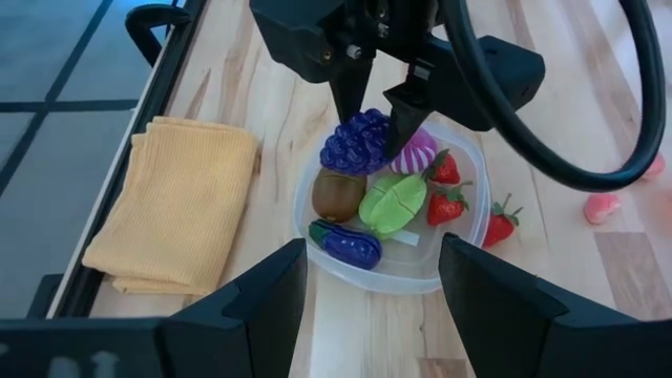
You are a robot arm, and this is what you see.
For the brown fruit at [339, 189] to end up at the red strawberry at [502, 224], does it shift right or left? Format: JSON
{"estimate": "right"}

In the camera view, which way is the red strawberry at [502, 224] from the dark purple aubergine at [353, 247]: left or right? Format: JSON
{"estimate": "right"}

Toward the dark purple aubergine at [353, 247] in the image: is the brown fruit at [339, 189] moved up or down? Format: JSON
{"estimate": "down"}

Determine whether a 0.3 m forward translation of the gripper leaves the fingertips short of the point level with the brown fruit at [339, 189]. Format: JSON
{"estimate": false}

